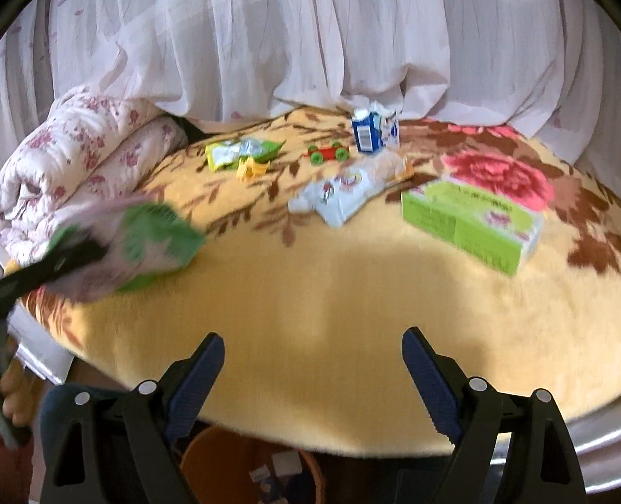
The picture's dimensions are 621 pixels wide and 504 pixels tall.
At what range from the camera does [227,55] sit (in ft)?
1.48

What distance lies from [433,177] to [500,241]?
0.599 ft

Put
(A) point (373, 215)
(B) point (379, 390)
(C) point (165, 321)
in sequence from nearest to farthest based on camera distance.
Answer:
(B) point (379, 390)
(C) point (165, 321)
(A) point (373, 215)

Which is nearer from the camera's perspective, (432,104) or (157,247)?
(157,247)

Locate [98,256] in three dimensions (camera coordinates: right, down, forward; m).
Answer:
(-0.155, 0.001, 0.142)

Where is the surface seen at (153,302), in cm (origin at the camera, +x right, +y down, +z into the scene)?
(-14.9, 4.6, 20.8)

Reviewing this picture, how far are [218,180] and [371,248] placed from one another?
302 mm

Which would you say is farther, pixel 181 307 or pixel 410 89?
pixel 410 89

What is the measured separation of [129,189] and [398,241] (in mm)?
574

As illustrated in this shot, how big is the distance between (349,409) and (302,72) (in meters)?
0.63

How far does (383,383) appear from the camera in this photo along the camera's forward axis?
0.13 metres

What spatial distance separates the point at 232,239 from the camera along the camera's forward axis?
0.908 ft

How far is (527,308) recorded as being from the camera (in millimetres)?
138

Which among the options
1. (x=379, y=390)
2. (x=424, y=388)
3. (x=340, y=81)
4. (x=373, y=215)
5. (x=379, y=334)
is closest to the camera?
(x=424, y=388)

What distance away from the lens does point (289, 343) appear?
0.521 ft

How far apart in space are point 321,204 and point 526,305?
22.3 centimetres

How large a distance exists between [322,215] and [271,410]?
0.21m

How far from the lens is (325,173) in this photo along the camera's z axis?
0.37 meters

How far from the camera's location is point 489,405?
5.4 cm

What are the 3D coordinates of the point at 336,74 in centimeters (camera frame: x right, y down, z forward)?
(5.3, -37.9, 45.3)

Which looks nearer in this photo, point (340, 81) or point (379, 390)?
point (379, 390)

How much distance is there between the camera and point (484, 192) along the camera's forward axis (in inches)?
9.27

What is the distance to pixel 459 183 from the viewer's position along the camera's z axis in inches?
10.31
